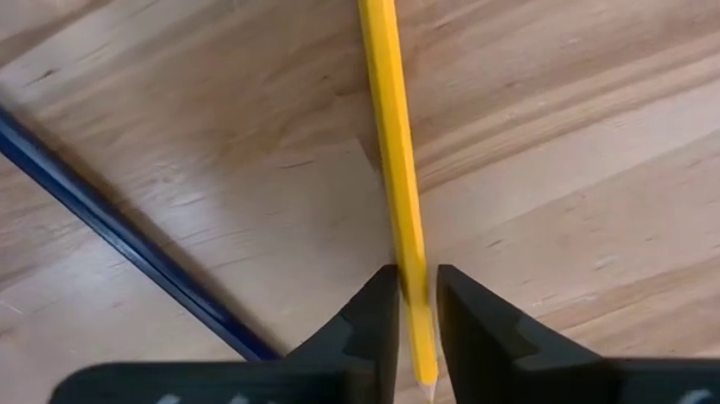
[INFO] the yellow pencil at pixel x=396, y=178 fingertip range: 3.1 cm
